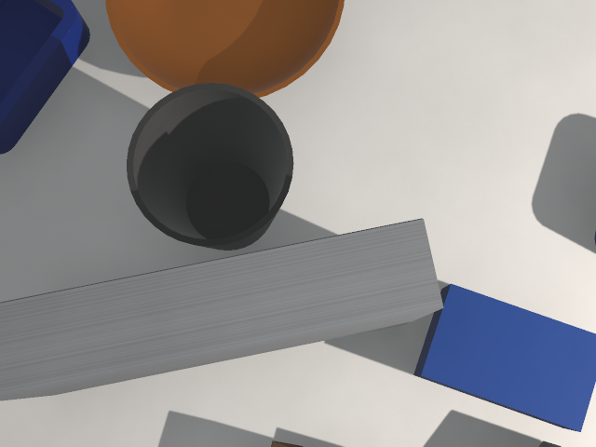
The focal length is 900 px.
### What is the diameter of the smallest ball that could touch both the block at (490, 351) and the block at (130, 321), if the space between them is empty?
12 millimetres

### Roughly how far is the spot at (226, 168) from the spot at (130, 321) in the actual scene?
158 millimetres

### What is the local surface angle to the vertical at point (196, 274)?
90 deg

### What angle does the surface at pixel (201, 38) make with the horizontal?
0 deg

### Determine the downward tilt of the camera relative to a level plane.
81 deg

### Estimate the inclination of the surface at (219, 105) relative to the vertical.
7 deg

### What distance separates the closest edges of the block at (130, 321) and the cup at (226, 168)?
10 millimetres

